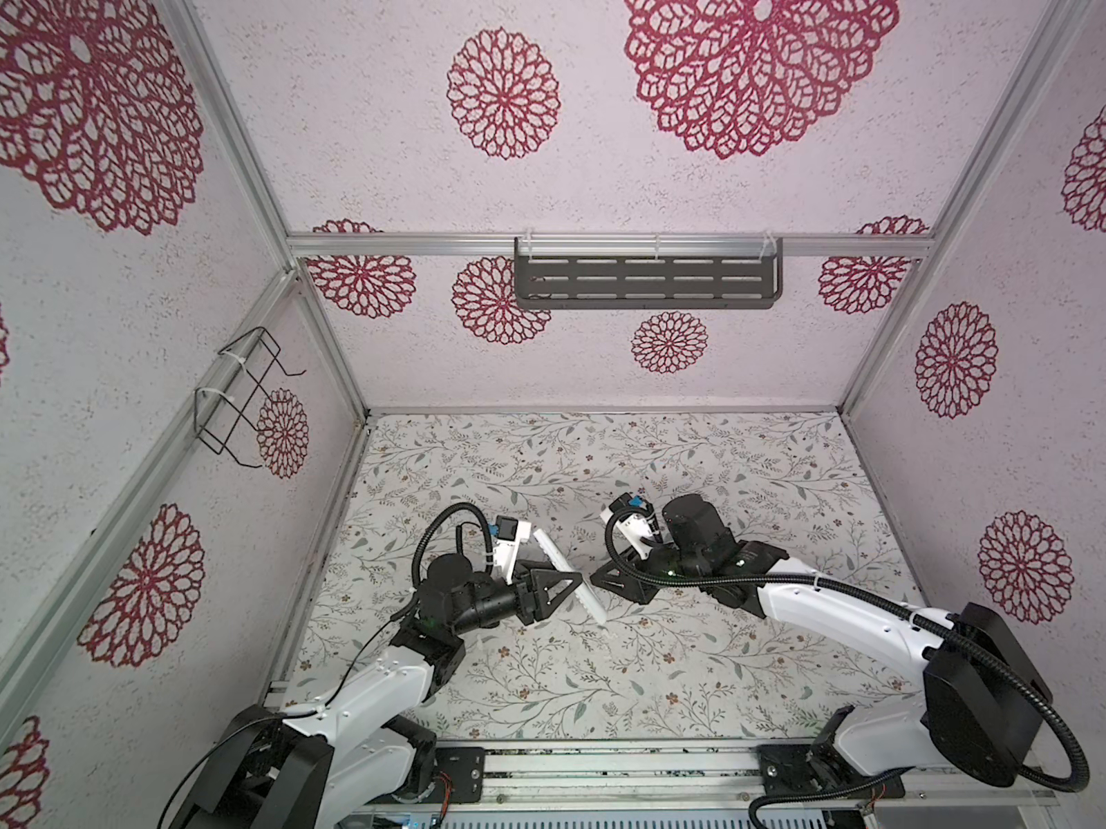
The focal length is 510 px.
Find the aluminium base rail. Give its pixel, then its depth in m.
(473, 778), 0.744 m
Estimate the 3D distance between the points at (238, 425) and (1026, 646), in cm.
124.3
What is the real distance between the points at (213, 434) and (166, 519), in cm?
12.8
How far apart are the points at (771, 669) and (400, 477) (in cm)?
81.4
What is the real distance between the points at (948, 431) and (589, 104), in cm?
85.0
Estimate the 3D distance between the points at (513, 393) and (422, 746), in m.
0.791
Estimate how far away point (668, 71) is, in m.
0.760
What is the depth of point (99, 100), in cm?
59.6
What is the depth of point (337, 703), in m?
0.497
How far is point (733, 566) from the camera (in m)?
0.620
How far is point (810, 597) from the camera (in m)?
0.542
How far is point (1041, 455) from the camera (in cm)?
76.5
